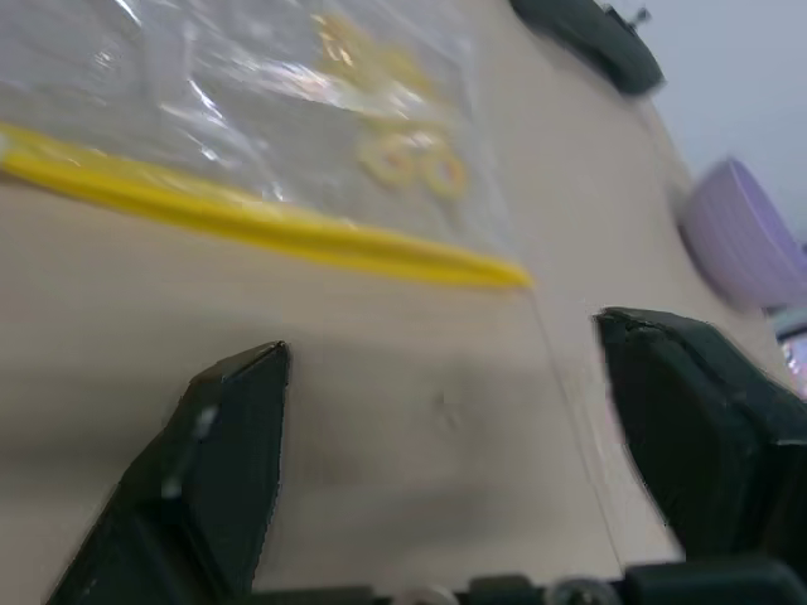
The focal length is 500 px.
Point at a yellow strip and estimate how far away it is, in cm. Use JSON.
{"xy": [139, 188], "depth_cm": 9.7}
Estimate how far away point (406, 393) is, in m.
0.128
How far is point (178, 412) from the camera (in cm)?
7.0
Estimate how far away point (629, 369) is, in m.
0.086
